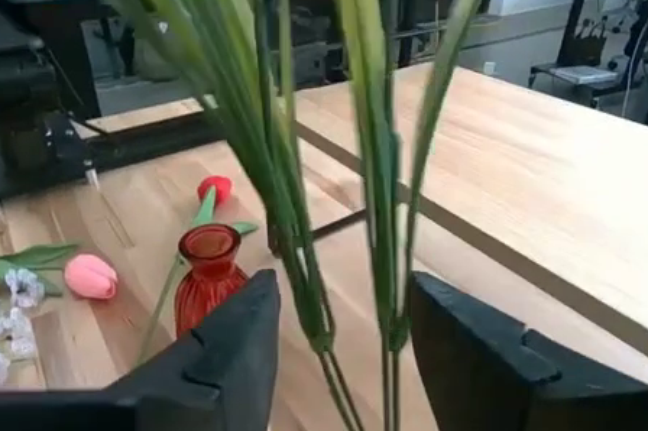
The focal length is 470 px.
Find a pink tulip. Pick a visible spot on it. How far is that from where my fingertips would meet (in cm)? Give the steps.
Where the fingertips would meet: pixel (351, 287), depth ≈ 10.9 cm
Pink tulip: pixel (88, 272), depth ≈ 38.6 cm
Ahead = object depth - fingertip depth = 38.6 - 10.9 = 27.7 cm
Right of the fingertips ≈ -18.9 cm
Down from the fingertips ≈ 3.5 cm
Straight-line distance = sqrt(ahead^2 + right^2 + down^2) = sqrt(27.7^2 + (-18.9)^2 + 3.5^2) = 33.7 cm
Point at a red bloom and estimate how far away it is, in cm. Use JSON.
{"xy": [220, 182], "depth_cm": 51.6}
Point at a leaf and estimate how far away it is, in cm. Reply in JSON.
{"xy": [44, 255], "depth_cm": 44.2}
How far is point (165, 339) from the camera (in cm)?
36.3
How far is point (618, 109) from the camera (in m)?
2.835
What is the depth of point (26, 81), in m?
0.484
